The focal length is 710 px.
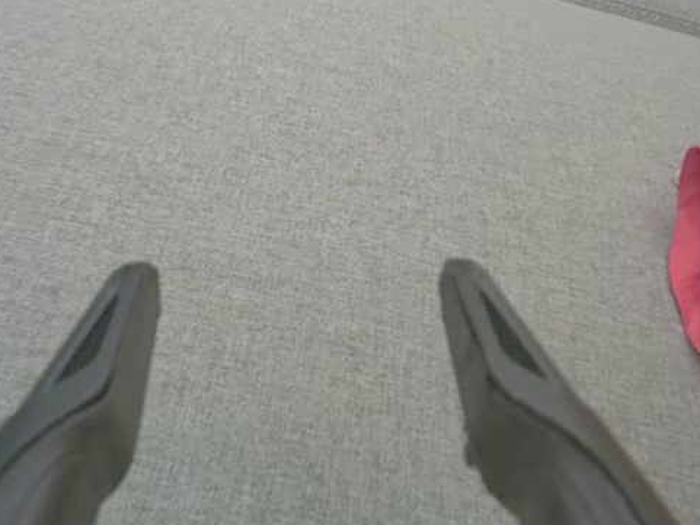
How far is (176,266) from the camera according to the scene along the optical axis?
0.645 ft

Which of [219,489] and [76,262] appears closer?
[219,489]

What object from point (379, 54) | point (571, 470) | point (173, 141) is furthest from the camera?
point (379, 54)

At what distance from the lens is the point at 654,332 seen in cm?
22.3

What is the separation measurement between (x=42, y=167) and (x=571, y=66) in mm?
246

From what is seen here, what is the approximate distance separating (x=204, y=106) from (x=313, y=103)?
42 mm

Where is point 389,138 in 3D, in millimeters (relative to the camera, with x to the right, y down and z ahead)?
(14, -45, 258)

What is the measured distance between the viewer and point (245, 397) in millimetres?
177

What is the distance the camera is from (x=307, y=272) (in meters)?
0.21

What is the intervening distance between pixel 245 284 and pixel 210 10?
0.515 ft

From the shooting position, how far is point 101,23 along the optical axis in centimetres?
27.2

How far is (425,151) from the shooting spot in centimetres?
25.8

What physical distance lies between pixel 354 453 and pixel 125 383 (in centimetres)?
9.9

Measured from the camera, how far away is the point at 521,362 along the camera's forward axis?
8.6 centimetres

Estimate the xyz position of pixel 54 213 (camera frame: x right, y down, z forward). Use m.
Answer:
(-0.085, -0.014, 0.199)

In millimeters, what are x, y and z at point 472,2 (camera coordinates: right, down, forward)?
(66, -142, 384)

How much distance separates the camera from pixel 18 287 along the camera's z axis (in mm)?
180

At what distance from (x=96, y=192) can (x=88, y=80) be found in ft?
0.19

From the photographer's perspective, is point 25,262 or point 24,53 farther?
point 24,53

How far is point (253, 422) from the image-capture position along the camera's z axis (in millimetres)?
173

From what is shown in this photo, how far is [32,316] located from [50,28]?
5.48 inches

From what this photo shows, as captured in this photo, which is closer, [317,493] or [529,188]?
[317,493]

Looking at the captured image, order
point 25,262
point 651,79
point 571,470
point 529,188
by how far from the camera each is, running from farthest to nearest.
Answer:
point 651,79, point 529,188, point 25,262, point 571,470
